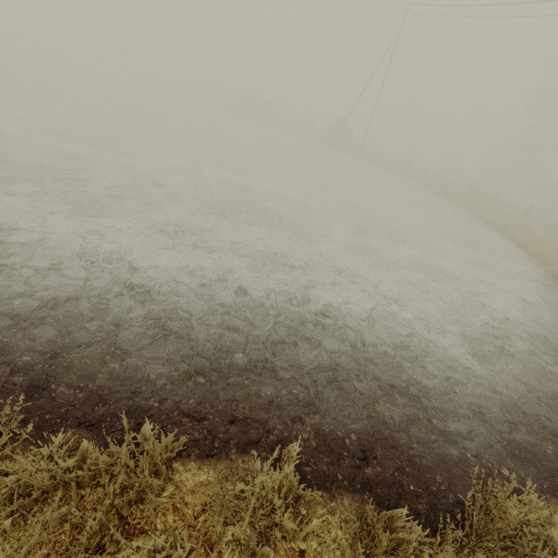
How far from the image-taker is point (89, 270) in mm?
4512

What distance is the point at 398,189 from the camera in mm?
19953

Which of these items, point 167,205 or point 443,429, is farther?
point 167,205

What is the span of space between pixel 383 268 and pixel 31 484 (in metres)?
7.62

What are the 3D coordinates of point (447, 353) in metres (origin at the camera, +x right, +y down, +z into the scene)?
(3.08, 1.36, 5.09)

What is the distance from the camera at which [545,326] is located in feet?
23.1

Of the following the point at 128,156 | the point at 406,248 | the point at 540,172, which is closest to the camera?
the point at 406,248

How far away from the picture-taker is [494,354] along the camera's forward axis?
5.43 m

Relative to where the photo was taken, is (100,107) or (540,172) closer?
(100,107)

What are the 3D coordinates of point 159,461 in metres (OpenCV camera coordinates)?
(-0.98, 1.49, 2.27)

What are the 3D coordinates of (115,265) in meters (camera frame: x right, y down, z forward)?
(-2.81, -0.23, 4.79)

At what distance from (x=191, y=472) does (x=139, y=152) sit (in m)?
12.3

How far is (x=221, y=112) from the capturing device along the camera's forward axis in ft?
110

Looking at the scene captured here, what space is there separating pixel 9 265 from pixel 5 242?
0.74 metres

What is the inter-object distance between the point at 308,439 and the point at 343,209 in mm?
10317

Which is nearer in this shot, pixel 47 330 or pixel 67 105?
pixel 47 330

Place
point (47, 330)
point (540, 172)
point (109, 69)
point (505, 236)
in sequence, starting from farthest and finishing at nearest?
point (109, 69)
point (540, 172)
point (505, 236)
point (47, 330)

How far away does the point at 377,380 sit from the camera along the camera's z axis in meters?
4.05

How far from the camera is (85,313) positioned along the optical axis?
3734 millimetres
